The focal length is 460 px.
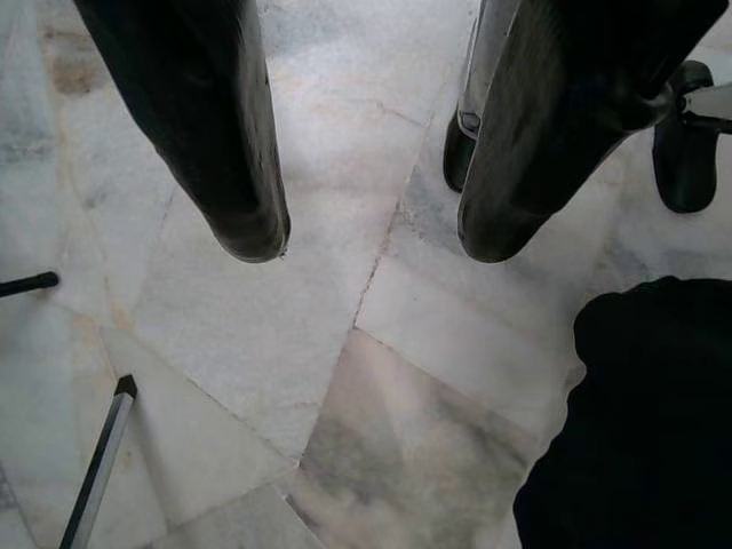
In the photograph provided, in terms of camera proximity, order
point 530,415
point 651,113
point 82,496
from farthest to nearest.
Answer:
1. point 530,415
2. point 82,496
3. point 651,113

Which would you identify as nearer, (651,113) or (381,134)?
(651,113)

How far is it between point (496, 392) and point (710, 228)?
35.3 cm

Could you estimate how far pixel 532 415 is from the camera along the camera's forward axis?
63.7 centimetres

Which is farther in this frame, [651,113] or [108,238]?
[108,238]

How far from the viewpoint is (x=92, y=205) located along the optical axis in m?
0.691

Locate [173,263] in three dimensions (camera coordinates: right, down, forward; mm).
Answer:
(-287, -27, 683)

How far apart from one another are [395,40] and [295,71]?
0.474 ft

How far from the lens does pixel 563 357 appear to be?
62.6 centimetres

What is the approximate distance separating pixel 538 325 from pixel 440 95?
1.121 ft

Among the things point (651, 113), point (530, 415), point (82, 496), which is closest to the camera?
point (651, 113)

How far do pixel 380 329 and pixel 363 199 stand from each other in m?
0.185

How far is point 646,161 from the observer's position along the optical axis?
59.9cm

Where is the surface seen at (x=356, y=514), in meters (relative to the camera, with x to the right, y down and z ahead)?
(-0.013, 0.342, 0.672)

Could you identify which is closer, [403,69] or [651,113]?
[651,113]

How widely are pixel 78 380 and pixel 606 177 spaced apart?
82.9 cm

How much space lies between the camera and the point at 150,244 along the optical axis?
0.685m

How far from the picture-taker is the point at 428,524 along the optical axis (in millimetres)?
663

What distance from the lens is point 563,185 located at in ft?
0.231

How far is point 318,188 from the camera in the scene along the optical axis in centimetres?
65.0

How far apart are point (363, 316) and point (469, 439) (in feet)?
0.760

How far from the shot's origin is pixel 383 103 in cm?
63.2

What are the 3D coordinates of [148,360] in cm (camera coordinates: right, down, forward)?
(-33.0, 12.0, 69.4)
